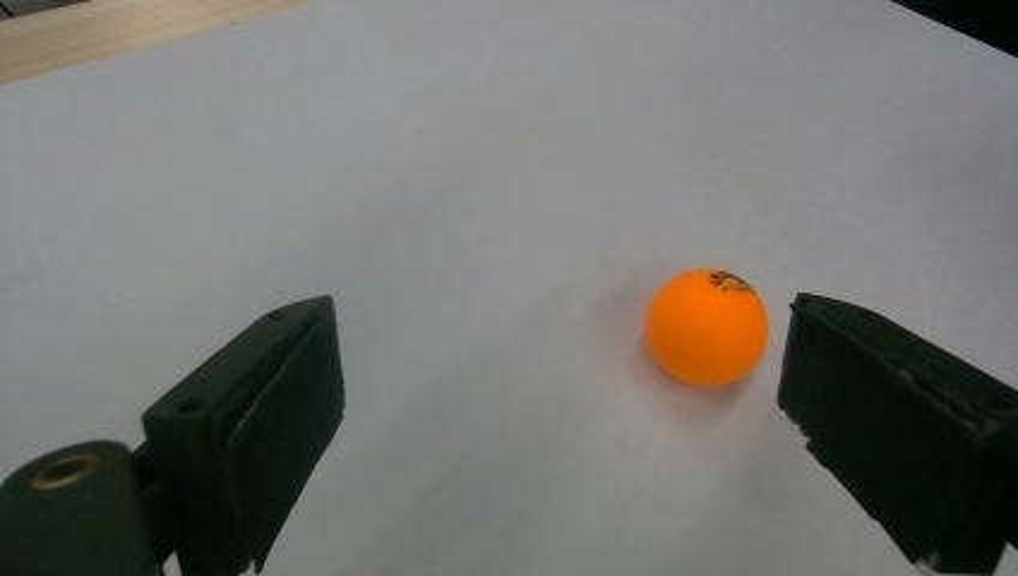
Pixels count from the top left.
Q: How far into the scene is the orange ball, counting from the camera?
Options: 630 millimeters | 322 millimeters | 84 millimeters | 164 millimeters
A: 164 millimeters
Q: From this photo, how wide is the orange ball?
Options: 72 millimeters | 37 millimeters | 19 millimeters | 10 millimeters
A: 37 millimeters
